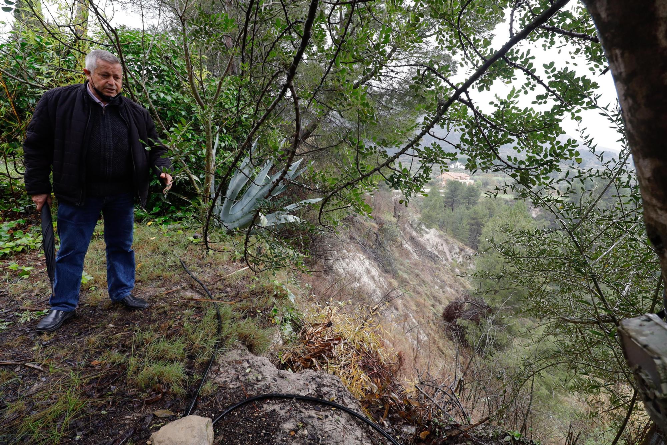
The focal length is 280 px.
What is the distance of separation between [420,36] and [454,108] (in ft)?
1.36

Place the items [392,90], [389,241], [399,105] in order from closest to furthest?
[392,90] < [399,105] < [389,241]

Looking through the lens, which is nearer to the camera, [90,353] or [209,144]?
[90,353]

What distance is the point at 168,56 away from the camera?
2602mm

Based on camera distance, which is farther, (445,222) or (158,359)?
(445,222)

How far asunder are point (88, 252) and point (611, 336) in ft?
13.8

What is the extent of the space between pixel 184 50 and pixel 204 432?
2.39 metres

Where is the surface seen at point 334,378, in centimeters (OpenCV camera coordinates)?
(0, 115, 210)

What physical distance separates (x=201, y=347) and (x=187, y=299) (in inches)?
25.3

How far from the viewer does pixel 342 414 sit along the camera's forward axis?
178 cm

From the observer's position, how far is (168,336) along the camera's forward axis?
207 cm

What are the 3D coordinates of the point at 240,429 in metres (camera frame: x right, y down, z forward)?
(-0.51, 1.13, 1.55)

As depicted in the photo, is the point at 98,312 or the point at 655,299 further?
the point at 98,312

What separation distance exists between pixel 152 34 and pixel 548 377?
27.8 ft

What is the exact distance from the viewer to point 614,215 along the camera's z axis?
1.51 metres

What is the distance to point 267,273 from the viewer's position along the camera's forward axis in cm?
310

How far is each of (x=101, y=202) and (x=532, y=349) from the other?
6.25 metres

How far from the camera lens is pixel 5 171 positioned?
384 cm

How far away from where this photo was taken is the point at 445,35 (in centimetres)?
152

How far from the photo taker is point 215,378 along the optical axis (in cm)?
185

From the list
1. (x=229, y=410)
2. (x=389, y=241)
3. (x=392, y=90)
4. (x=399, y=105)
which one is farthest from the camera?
(x=389, y=241)

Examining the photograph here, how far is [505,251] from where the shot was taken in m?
1.89

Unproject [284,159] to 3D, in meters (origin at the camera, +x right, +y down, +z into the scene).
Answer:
(-0.39, -0.50, 2.24)
